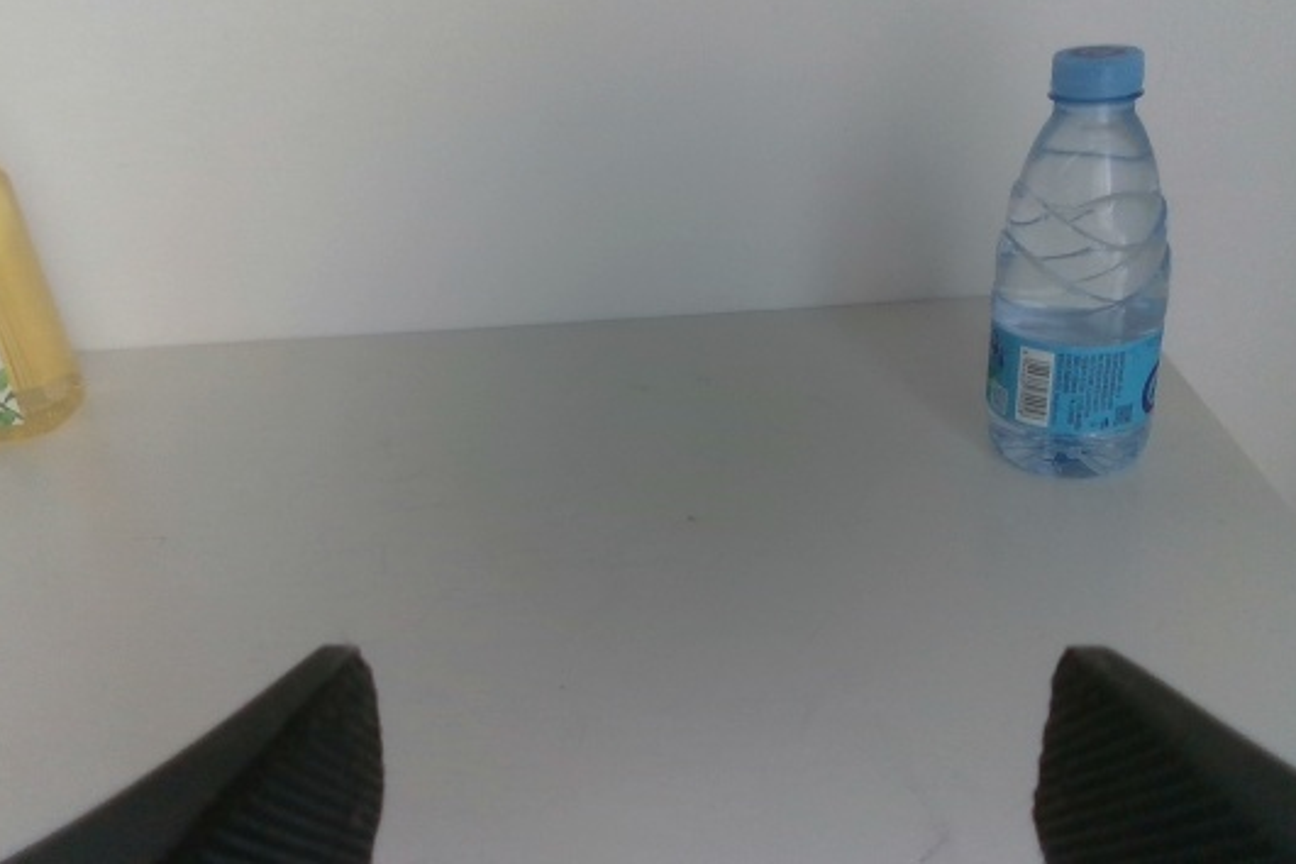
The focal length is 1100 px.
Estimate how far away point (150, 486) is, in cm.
52.0
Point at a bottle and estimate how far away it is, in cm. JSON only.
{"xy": [1082, 240], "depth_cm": 40.3}
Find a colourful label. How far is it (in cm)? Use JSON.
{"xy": [1072, 389], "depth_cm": 42.0}
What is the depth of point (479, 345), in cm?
63.8
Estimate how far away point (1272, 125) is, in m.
0.58
